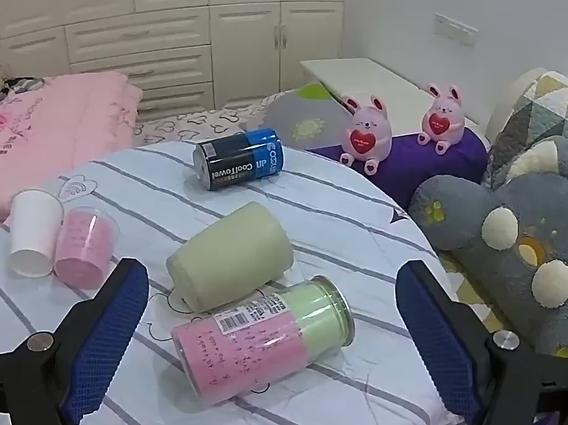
Planning a pinch grasp on the blue-black can near x=234, y=159: how wide is it? (in centimetres) Roughly is fine. Digits only. 6
what is distance of the white paper cup near x=36, y=212 to the camera
(in centimetres) Roughly is fine. Digits only. 37
Report the depth value at the blue-black can near x=234, y=159. (in centimetres) Roughly is fine. Digits only. 48
So how long's the blue-black can near x=234, y=159? (in centimetres) Roughly is fine. Digits only. 12
